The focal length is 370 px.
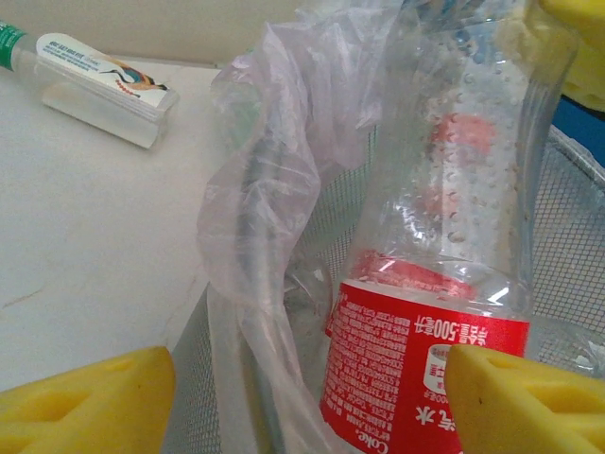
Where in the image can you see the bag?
(255, 189)

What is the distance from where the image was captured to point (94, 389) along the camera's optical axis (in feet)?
0.231

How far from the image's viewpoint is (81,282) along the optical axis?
12.33 inches

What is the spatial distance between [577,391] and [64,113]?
1.517ft

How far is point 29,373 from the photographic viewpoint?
0.267 meters

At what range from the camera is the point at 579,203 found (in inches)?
8.77

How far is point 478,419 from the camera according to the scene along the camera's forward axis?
77 millimetres

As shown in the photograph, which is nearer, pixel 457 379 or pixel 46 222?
pixel 457 379

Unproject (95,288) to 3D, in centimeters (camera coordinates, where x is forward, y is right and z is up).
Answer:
(31.6, -17.7, -5.3)

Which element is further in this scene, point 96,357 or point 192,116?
point 192,116

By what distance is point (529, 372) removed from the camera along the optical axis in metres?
0.074

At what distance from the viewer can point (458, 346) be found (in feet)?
0.288

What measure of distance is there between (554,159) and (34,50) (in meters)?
0.433

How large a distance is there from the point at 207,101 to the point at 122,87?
15.2 cm

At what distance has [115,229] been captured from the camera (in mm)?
350

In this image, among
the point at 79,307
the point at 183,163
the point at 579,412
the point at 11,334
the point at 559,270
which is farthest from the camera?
the point at 183,163

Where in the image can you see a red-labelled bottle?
(416,378)

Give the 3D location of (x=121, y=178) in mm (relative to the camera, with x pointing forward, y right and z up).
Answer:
(380, -186, 49)
